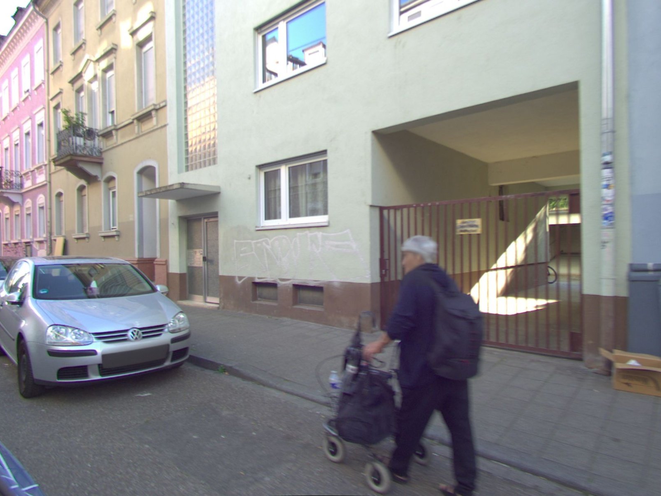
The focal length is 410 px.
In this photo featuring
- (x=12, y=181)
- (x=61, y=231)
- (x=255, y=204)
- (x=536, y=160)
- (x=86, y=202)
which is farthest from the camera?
(x=12, y=181)

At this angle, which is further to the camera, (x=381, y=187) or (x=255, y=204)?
(x=255, y=204)

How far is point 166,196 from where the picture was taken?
9.66 meters

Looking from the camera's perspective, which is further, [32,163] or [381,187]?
[32,163]

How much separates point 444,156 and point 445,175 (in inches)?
14.3

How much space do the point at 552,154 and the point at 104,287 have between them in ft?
30.8

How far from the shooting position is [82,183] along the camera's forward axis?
48.6 ft

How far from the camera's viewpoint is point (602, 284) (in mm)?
4536

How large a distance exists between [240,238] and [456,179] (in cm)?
478

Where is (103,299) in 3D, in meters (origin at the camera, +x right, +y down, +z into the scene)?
(-2.67, 0.58, 4.79)

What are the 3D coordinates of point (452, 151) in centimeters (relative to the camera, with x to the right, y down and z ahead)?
(256, -198, 873)

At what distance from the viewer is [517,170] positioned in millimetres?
9957

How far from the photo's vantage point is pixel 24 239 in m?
20.0

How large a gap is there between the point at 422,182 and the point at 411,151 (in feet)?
2.17

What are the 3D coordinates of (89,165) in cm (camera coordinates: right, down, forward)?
(-791, -262, 1334)

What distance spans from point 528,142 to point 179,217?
826cm

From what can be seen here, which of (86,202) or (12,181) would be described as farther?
(12,181)

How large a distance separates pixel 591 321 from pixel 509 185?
7.77 metres

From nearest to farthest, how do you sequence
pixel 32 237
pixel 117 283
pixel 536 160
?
pixel 117 283
pixel 536 160
pixel 32 237

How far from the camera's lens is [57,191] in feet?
54.8

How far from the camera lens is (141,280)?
5.73m

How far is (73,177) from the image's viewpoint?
15493mm

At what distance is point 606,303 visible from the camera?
14.8ft
